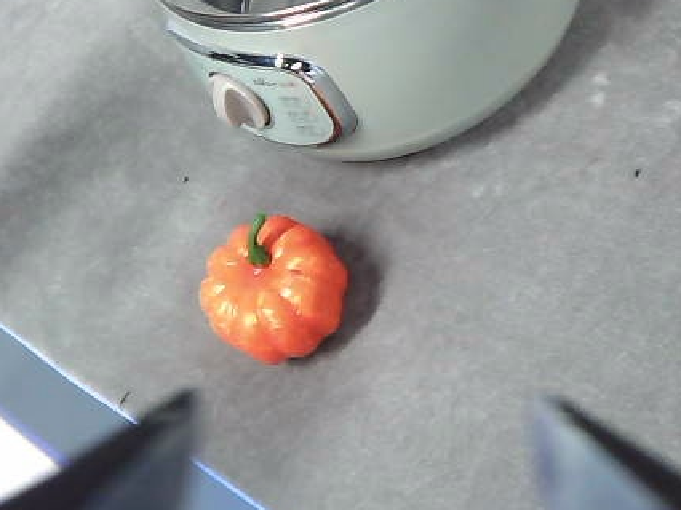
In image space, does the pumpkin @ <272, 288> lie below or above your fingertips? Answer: The pumpkin @ <272, 288> appears above the fingertips in the photo.
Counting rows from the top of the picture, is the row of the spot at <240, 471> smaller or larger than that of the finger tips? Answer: The row number is larger for the spot at <240, 471>.
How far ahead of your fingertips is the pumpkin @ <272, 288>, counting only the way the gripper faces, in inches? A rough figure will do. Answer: 9 inches ahead.
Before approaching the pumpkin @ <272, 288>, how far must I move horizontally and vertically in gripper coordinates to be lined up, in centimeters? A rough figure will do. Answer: Go 5 centimeters left and 8 centimeters down.
